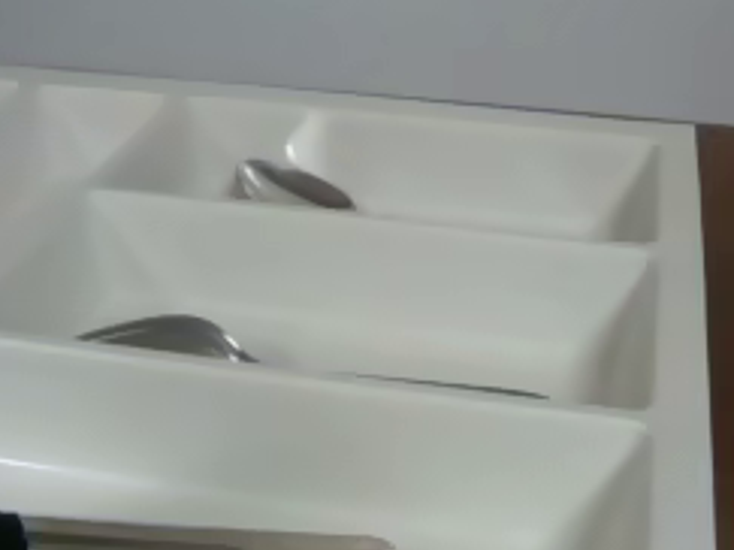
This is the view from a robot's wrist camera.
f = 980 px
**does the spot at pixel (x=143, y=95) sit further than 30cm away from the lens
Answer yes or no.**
Yes.

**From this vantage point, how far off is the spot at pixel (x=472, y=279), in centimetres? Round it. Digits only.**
40

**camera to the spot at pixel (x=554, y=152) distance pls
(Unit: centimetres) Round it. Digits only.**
48

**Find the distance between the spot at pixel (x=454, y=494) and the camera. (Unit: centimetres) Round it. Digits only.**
32

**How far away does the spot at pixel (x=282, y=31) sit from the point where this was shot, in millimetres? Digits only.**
639

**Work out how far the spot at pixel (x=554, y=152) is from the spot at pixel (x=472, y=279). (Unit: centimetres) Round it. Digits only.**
11

